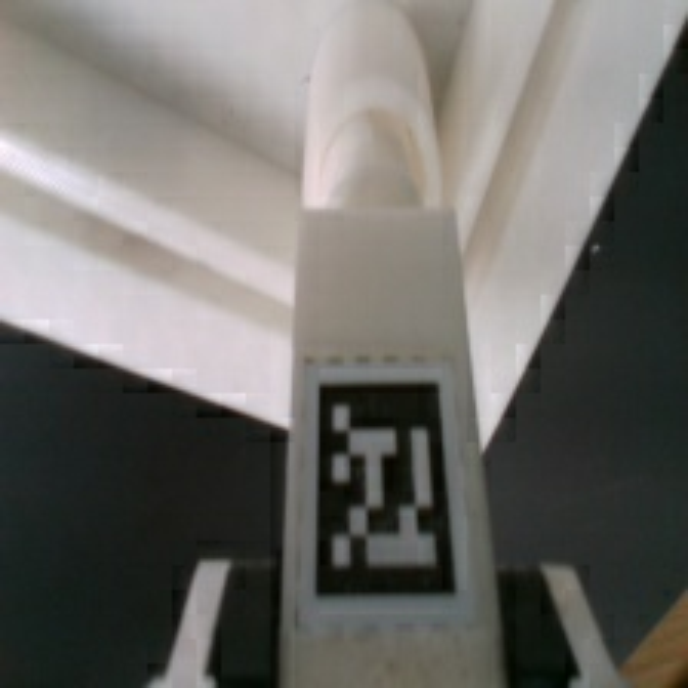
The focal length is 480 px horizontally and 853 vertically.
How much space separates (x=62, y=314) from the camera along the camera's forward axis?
126mm

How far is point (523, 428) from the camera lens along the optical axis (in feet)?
0.618

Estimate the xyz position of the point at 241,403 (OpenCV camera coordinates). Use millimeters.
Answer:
(-31, 10, 138)

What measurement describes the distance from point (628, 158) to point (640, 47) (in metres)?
0.048

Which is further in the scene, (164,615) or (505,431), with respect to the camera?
(164,615)

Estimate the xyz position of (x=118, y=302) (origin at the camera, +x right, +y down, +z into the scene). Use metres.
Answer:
(-0.059, -0.005, 0.125)

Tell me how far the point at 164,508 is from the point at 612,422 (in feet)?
0.590

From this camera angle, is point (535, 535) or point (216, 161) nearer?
point (216, 161)

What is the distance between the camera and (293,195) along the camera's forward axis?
0.139 meters

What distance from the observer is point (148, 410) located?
0.179m

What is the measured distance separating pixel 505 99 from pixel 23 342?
6.30 inches

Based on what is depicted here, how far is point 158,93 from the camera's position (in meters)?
0.133

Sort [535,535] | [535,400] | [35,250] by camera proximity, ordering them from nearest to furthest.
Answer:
[35,250], [535,400], [535,535]

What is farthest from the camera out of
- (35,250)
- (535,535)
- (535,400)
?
(535,535)

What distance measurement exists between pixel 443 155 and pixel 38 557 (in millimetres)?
199

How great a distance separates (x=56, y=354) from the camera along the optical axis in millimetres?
168

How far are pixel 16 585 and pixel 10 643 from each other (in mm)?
35

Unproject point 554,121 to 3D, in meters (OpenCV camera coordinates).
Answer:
(0.046, -0.027, 0.109)

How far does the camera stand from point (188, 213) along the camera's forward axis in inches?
4.83

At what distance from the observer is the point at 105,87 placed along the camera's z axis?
0.421 feet

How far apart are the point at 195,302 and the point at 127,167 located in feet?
0.081

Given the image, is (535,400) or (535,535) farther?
(535,535)

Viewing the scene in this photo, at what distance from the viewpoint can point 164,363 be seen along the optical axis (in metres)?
0.132
